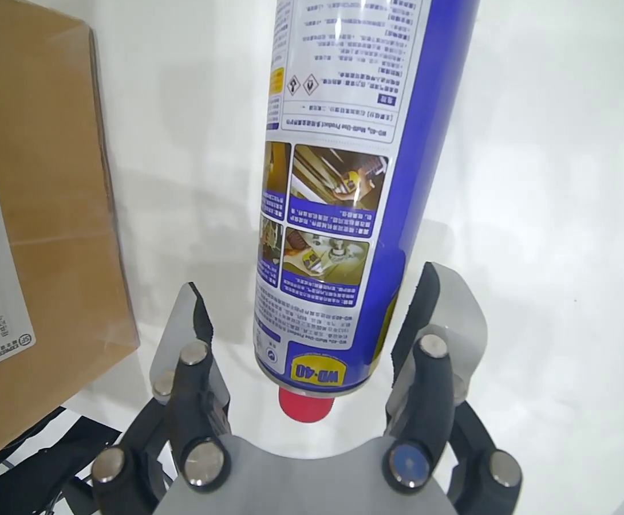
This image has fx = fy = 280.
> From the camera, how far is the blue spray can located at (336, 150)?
3.3 in
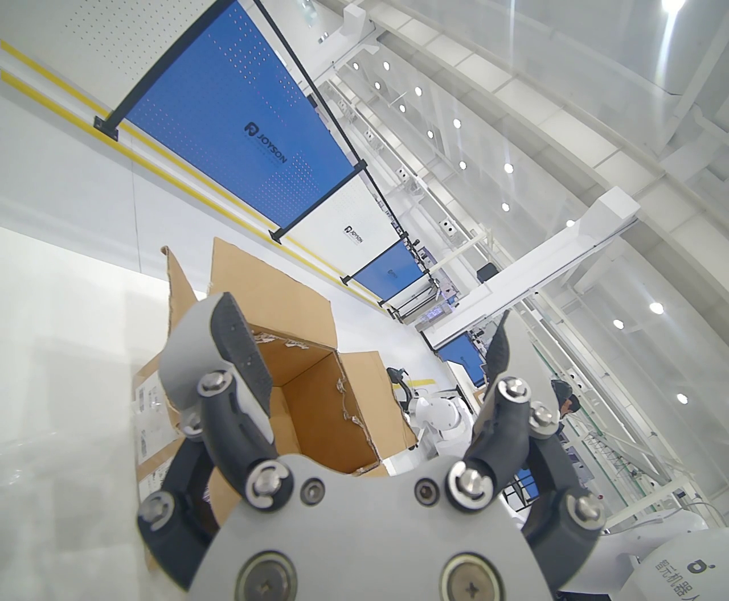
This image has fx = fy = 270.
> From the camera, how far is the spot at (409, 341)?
217.5 in
